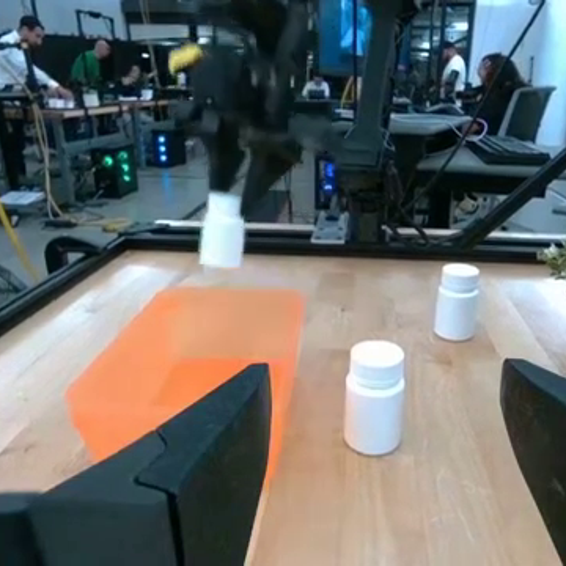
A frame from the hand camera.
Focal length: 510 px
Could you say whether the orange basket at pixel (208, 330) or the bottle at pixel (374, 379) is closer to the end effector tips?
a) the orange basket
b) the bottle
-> b
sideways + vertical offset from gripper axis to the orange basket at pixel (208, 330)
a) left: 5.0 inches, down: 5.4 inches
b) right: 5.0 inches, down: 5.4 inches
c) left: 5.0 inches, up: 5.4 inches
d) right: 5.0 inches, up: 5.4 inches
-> a
